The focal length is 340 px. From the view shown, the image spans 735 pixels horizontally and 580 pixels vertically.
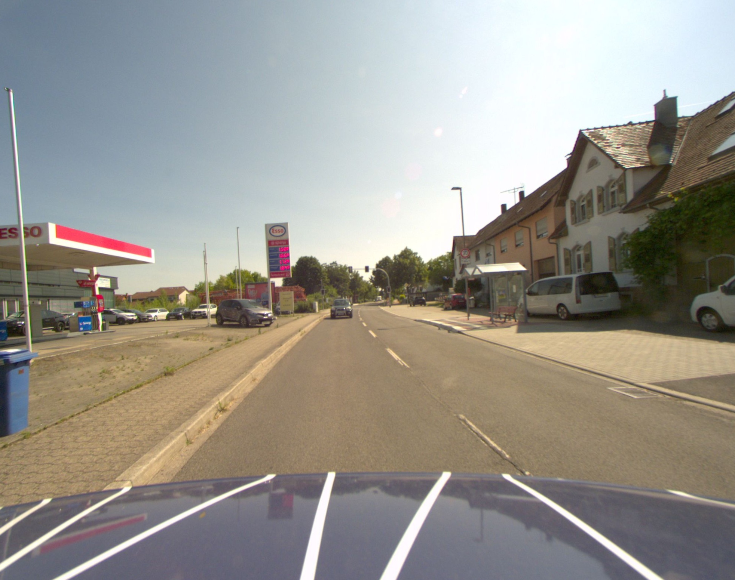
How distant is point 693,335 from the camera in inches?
398

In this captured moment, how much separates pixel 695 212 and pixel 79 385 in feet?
60.7

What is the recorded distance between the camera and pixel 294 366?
8386mm

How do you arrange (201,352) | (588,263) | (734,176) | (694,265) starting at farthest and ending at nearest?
(588,263), (694,265), (734,176), (201,352)

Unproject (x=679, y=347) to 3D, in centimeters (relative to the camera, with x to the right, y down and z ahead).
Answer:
(713, 137, 872)

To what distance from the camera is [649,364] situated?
290 inches

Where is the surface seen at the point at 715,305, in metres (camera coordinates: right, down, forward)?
(8.92, 0.44, 9.91)

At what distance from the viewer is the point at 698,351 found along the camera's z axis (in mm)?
8137

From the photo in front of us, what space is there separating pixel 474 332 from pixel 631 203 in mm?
9338

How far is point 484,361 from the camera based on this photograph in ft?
28.6

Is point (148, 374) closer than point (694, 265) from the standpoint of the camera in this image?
Yes

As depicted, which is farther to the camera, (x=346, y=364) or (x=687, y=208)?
(x=687, y=208)

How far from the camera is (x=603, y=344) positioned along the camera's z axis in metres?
9.74

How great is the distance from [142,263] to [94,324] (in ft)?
14.9

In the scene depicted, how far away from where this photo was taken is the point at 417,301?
4959cm

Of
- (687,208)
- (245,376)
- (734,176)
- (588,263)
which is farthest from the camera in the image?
(588,263)

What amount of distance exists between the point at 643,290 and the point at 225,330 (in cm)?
1933

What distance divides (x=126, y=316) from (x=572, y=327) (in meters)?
34.0

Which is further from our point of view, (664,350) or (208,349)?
(208,349)

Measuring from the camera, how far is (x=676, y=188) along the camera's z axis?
547 inches

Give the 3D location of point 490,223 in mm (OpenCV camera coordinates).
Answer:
(15683, -8669, 47427)

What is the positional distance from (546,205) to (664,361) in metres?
18.4

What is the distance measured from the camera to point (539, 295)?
58.1 feet
